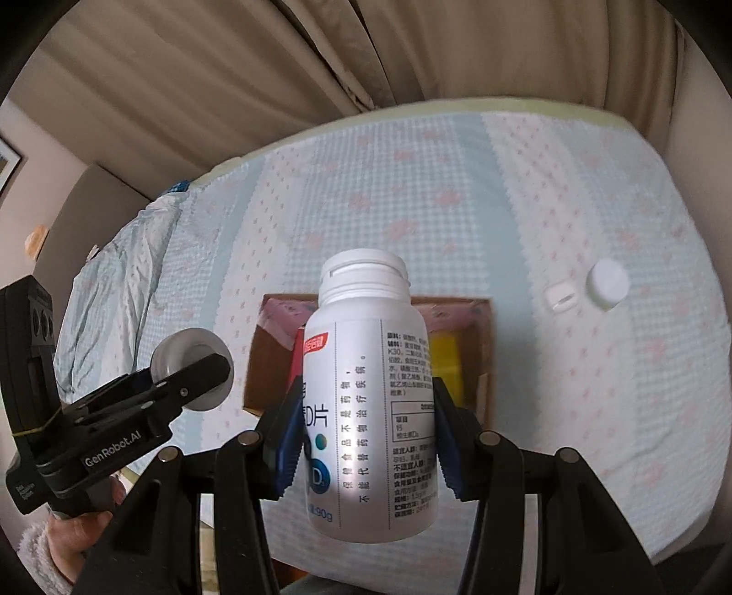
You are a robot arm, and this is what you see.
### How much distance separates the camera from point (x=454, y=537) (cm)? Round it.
Approximately 27 cm.

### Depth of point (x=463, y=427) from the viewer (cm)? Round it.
Approximately 8 cm.

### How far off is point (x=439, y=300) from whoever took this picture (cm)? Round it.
Approximately 30 cm.

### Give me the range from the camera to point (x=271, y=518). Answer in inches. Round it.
Approximately 14 in.

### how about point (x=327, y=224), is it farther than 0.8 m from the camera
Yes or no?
No.

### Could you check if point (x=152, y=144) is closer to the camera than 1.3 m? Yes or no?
Yes.

